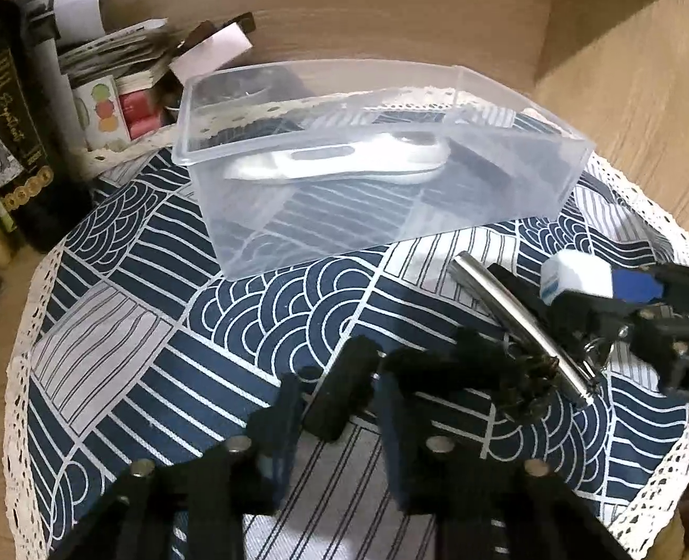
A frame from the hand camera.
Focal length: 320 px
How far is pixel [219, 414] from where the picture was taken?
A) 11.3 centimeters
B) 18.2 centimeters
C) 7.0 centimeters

A

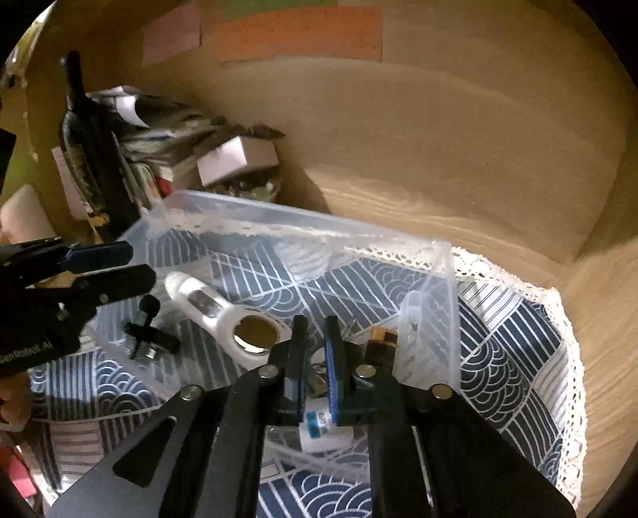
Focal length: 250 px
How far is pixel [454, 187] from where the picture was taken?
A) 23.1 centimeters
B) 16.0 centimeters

A

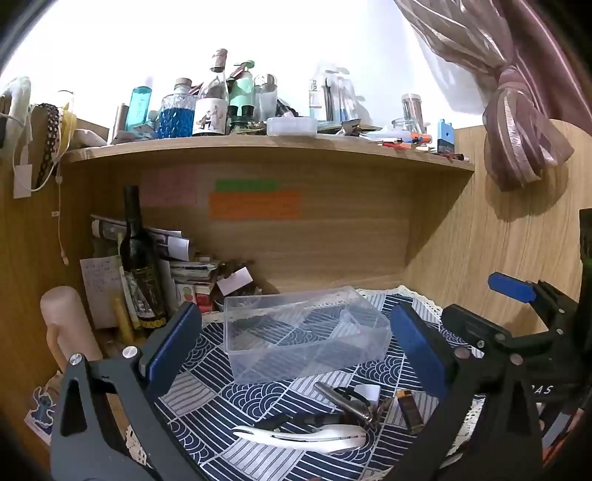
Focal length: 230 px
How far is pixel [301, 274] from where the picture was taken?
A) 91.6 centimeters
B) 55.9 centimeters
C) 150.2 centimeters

B

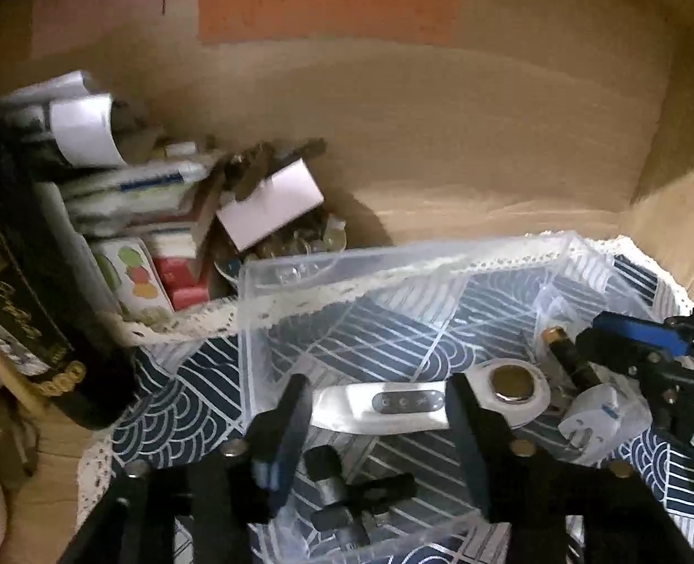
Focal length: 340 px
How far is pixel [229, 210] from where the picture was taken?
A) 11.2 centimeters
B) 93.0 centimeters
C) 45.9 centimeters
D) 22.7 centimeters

D

